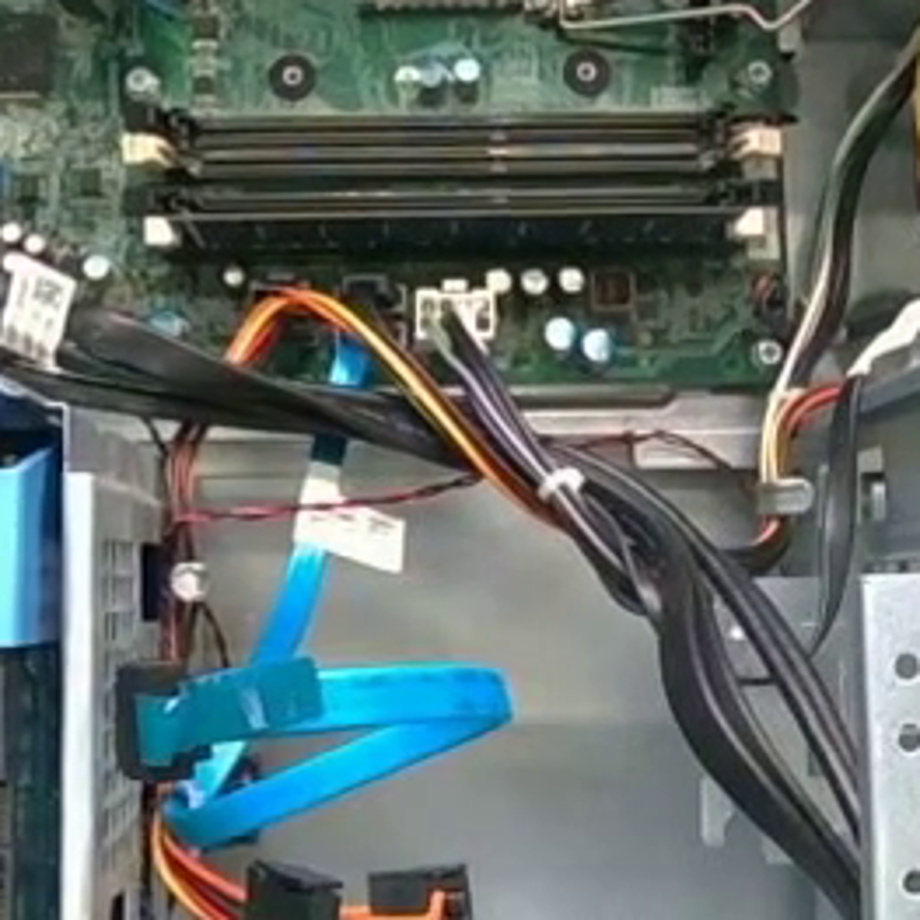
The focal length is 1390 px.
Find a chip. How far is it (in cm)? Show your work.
Pixel: (15, 43)
Edges: (12, 12), (12, 99)
Apparent size = 99 - 12 = 87 px
True size ≈ 2.3 cm
Depth = focal length · true size / apparent size = 1390 · 2.3 / 87 = 36.7 cm
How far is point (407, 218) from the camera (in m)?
0.319
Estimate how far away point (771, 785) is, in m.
0.231
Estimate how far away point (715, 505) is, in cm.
35.0
